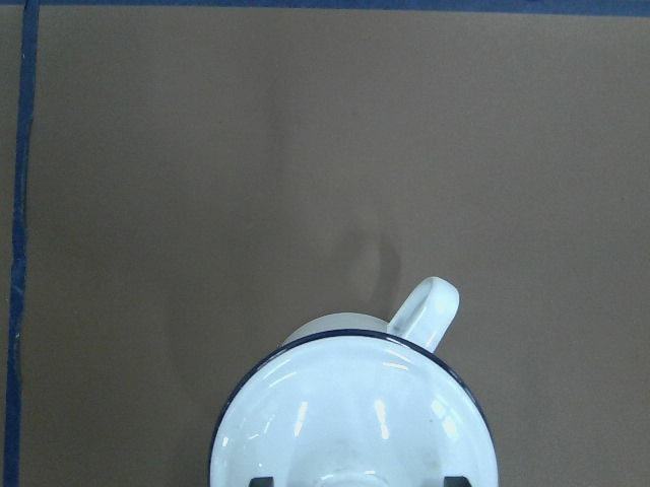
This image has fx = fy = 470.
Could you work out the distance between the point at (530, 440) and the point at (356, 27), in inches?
The distance is about 10.2in.
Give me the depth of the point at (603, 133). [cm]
The point at (603, 133) sits about 26.9cm away.
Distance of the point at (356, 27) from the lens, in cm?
I'd estimate 27.6cm.
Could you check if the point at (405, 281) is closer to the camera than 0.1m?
no
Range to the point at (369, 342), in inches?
6.5in.
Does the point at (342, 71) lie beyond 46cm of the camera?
no
